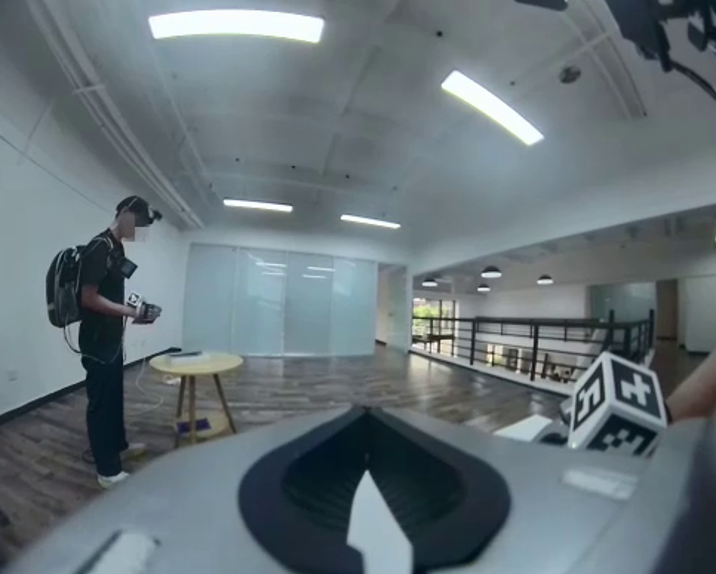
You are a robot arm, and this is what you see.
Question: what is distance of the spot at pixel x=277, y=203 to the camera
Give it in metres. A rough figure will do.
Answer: 3.46 metres, roughly.

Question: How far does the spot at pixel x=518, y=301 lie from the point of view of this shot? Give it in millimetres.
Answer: Roughly 4753 millimetres from the viewpoint.

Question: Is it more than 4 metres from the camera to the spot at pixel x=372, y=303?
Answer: yes

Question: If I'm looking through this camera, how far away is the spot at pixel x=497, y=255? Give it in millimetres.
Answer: The camera is 3465 millimetres from the spot at pixel x=497, y=255.

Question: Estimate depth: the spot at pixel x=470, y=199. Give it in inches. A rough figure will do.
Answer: Depth: 151 inches.

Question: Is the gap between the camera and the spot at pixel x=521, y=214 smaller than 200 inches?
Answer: yes

